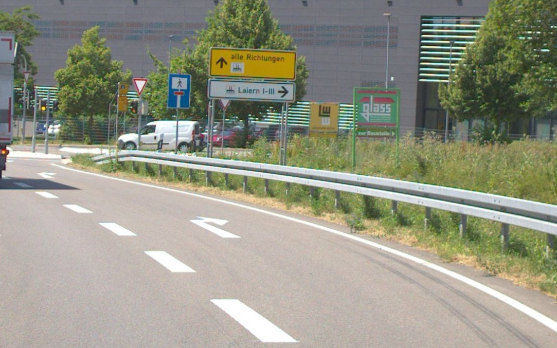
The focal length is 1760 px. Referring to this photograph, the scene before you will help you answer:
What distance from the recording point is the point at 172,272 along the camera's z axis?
18490 millimetres

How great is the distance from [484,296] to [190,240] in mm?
7624

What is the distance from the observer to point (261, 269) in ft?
62.5

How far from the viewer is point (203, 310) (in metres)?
14.8

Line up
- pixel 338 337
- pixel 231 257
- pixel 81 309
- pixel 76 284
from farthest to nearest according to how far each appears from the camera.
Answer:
pixel 231 257 → pixel 76 284 → pixel 81 309 → pixel 338 337

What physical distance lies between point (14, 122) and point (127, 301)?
81.9 ft

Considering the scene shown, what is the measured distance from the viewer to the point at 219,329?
13.4m

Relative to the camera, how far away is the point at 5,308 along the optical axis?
14.5 metres

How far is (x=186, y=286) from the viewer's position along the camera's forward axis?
16911 millimetres

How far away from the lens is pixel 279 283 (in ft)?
57.1

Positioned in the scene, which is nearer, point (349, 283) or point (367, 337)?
point (367, 337)

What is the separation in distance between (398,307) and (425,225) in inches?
455

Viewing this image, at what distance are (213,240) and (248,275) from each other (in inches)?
210

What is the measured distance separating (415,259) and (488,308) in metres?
5.34

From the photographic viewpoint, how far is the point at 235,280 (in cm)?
1761

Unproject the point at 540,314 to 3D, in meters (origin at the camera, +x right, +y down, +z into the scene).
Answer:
(2.20, 1.18, 14.98)

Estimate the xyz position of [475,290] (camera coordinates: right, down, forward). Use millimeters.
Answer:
(1898, 1116, 17108)

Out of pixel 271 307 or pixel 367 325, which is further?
pixel 271 307

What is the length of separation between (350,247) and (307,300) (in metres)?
7.11

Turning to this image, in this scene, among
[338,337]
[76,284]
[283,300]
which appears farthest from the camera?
[76,284]

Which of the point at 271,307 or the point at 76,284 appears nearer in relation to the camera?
the point at 271,307

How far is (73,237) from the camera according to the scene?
2353 cm

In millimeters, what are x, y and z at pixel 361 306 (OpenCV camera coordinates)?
(719, 1139, 15325)
